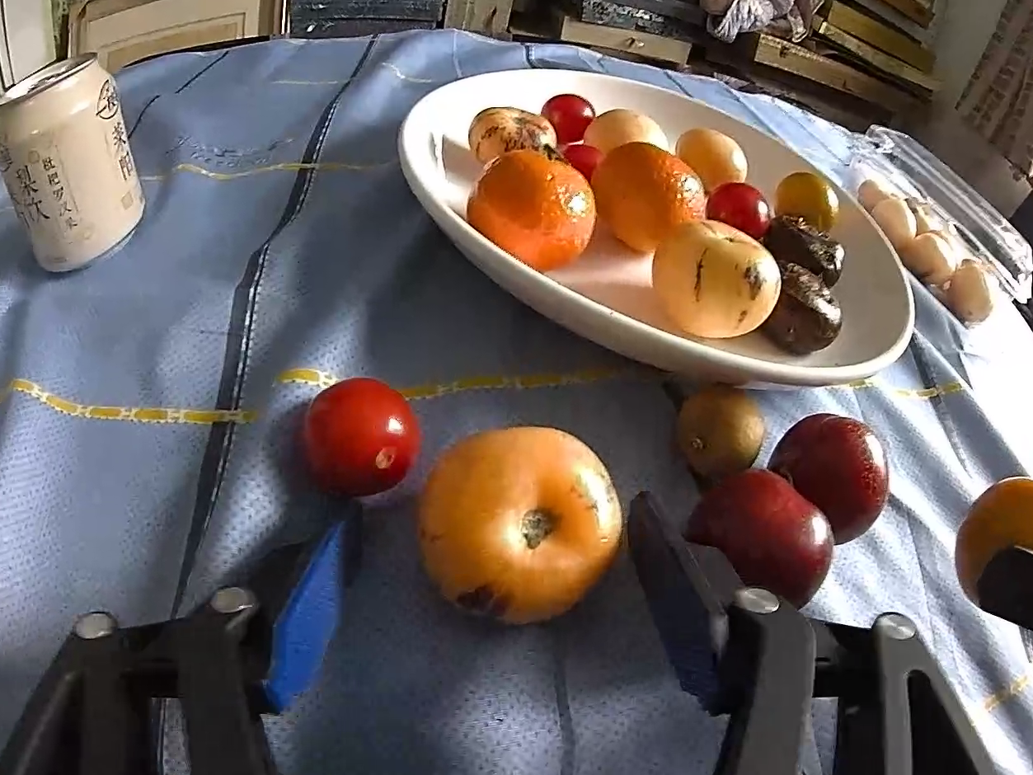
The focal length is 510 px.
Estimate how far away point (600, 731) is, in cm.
9.7
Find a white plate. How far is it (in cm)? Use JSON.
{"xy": [620, 324], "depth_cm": 13.5}
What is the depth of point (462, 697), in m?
0.100
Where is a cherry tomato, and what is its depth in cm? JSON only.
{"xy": [359, 428], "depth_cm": 11.6}
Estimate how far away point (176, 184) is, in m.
0.218
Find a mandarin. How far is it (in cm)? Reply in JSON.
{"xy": [533, 204], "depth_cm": 15.9}
